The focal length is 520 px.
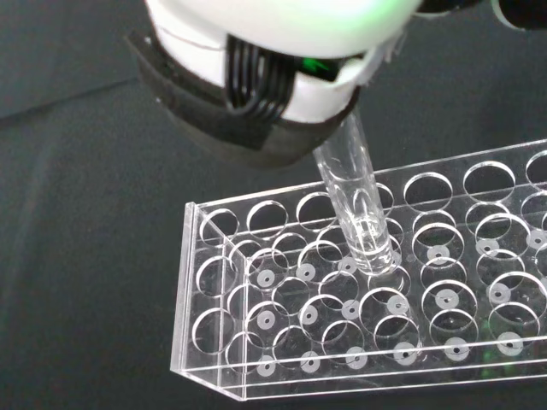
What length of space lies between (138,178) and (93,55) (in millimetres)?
159

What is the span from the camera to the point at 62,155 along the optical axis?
0.418 meters

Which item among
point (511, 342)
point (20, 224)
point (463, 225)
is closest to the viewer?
point (511, 342)

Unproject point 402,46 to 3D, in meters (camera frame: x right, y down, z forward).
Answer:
(0.087, -0.109, 0.359)

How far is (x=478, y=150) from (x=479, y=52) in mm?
75

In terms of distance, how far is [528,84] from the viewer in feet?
1.029

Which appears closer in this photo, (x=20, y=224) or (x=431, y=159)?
(x=431, y=159)

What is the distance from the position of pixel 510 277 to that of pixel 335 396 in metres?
0.105

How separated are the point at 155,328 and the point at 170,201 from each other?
8.9cm

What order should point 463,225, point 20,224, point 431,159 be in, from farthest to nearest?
point 20,224
point 431,159
point 463,225

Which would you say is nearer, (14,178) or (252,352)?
(252,352)

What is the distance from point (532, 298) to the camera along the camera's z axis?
0.253 m

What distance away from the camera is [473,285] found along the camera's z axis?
265mm

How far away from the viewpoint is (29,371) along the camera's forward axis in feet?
1.082

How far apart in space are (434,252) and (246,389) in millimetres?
123

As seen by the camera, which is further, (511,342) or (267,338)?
(267,338)

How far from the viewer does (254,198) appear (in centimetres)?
25.6

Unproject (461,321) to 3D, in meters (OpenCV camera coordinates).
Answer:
(0.091, 0.057, 0.259)

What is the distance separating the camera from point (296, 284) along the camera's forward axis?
0.967ft

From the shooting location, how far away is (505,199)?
0.280 m

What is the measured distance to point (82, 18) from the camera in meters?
0.505

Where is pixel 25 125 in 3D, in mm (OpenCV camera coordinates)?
(-215, -69, 453)

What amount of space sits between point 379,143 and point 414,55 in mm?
72
